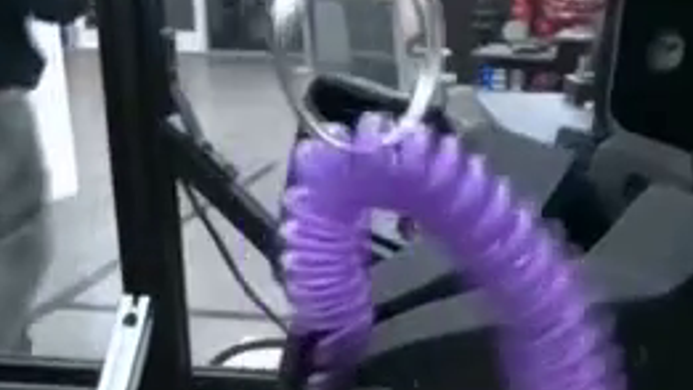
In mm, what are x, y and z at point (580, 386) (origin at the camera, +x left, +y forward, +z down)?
(-30, 107, 25)

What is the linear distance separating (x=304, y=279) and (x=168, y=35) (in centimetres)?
55.0

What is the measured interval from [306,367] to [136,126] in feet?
1.781

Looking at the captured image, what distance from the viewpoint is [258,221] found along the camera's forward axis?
2.089 feet

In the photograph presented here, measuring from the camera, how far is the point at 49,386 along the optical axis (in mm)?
735

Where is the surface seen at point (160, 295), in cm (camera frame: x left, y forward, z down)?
(13.3, 66.6, 7.6)

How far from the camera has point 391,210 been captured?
10.7cm

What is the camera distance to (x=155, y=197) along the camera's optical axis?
2.124ft

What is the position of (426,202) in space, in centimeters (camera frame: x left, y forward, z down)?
(-1.0, 10.5, 0.1)

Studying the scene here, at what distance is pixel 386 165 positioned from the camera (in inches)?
4.10

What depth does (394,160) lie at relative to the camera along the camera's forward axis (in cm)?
10.4

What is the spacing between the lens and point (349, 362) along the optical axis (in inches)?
4.52

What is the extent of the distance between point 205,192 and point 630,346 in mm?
516

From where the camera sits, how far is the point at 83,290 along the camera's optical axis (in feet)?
11.649

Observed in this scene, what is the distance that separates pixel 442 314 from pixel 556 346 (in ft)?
0.064

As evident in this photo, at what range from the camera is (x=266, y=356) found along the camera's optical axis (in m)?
0.796
